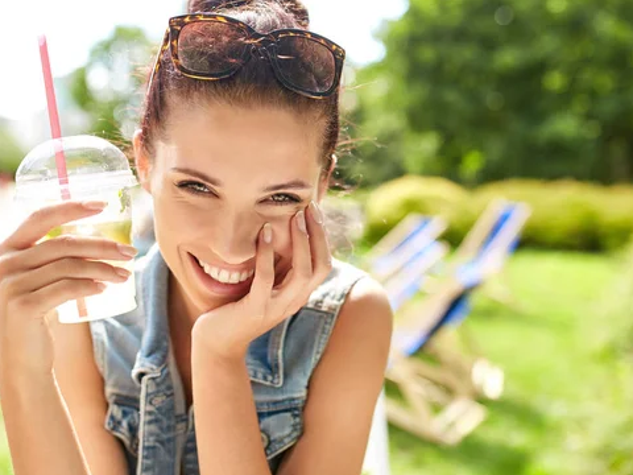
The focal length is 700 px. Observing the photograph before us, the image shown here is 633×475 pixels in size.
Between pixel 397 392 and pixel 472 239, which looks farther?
pixel 472 239

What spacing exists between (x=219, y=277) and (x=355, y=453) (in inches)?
20.2

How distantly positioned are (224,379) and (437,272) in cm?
695

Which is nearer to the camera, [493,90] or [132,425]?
[132,425]

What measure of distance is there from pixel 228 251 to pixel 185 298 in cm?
43

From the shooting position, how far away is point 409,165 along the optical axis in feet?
90.8

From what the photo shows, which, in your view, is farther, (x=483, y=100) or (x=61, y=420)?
(x=483, y=100)

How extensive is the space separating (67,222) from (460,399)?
4453 mm

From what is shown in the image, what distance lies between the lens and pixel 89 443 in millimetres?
1638

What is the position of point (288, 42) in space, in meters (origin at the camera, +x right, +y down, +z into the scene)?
(-0.06, -0.41, 1.45)

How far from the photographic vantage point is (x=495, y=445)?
4680 millimetres

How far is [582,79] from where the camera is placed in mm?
24706

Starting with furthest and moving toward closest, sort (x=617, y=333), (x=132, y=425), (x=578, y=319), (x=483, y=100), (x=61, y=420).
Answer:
(x=483, y=100) > (x=578, y=319) > (x=617, y=333) > (x=132, y=425) > (x=61, y=420)

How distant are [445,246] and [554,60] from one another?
18.8 m

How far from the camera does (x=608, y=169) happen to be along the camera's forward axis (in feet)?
92.9

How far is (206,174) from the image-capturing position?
4.68 ft

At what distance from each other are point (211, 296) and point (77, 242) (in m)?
0.37

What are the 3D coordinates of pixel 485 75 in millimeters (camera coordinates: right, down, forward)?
(5975, -5703, 24661)

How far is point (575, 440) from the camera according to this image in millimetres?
3105

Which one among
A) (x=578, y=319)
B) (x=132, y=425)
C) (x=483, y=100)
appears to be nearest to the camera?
(x=132, y=425)

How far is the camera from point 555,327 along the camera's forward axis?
7577 millimetres

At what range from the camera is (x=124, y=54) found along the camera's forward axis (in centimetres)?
211

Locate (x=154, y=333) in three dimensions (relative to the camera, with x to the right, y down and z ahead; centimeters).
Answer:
(-40, 24, 172)
